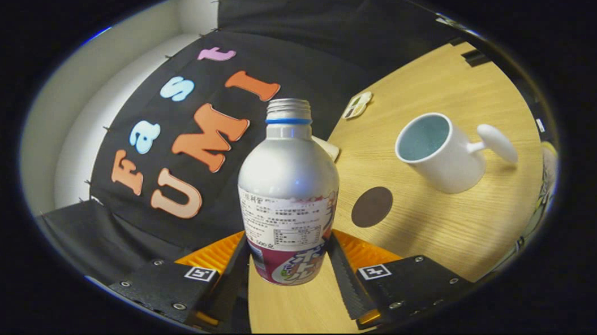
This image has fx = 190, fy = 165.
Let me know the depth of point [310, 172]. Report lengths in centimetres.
9.6 cm
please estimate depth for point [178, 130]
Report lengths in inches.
24.9 in
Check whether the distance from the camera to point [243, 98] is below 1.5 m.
yes
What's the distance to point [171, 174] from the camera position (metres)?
0.647 m
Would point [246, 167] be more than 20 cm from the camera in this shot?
no
